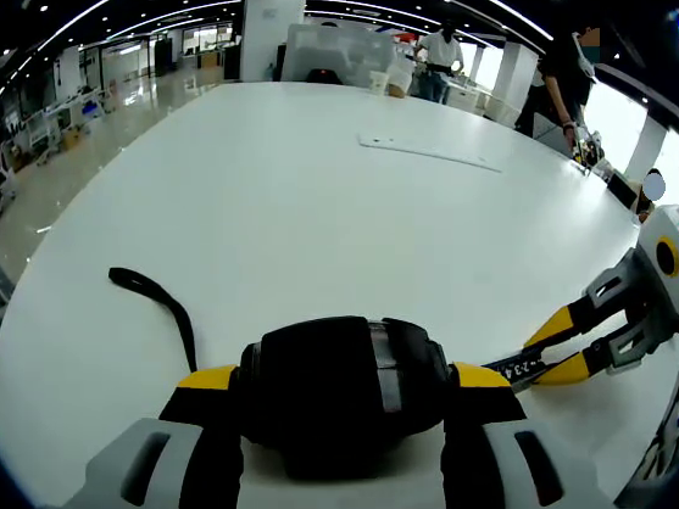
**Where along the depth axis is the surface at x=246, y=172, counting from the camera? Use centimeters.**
29.6 centimeters

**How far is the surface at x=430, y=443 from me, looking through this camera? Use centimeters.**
12.0 centimeters

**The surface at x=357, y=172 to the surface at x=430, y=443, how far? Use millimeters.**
304 millimeters

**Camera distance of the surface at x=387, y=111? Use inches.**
23.5 inches

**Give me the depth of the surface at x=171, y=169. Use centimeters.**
29.1 centimeters

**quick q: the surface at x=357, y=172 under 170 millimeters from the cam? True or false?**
False

